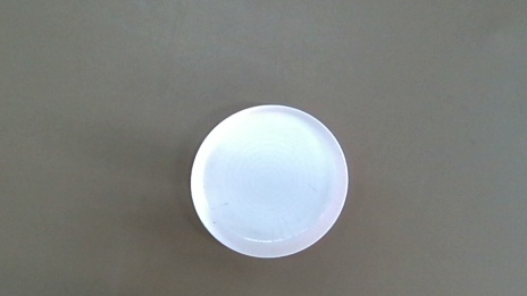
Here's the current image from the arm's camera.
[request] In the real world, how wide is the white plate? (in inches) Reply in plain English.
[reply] Around 7.3 inches across.
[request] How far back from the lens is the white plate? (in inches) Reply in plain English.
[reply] The white plate sits about 20.9 inches away.
